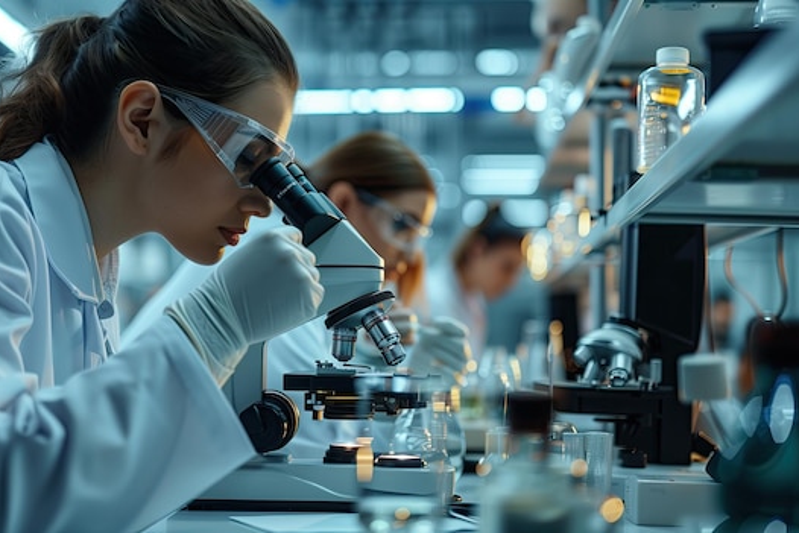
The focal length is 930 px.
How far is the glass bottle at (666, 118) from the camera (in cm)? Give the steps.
Endpoints: (659, 48), (654, 164)
Physical size ≈ 24.1 cm
Size in pixels = √((659 - 654)² + (164 - 48)²) = 116 px
Distance from the camera = focal length · physical size / size in pixels = 930 · 24.1 / 116 = 193.2 cm
